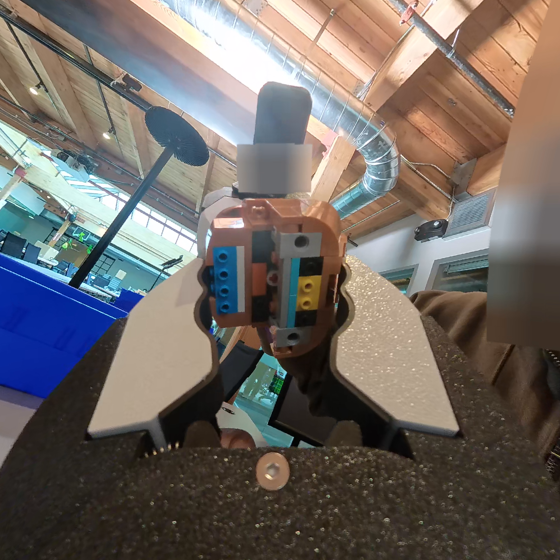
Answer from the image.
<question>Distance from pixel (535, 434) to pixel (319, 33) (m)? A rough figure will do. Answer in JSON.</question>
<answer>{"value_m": 2.7}</answer>
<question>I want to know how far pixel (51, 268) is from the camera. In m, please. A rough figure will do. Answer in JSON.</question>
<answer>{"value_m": 4.9}</answer>
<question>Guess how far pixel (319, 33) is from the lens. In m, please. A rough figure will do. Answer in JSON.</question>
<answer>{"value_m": 2.1}</answer>
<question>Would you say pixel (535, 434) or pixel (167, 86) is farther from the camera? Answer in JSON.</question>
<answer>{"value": "pixel (167, 86)"}</answer>
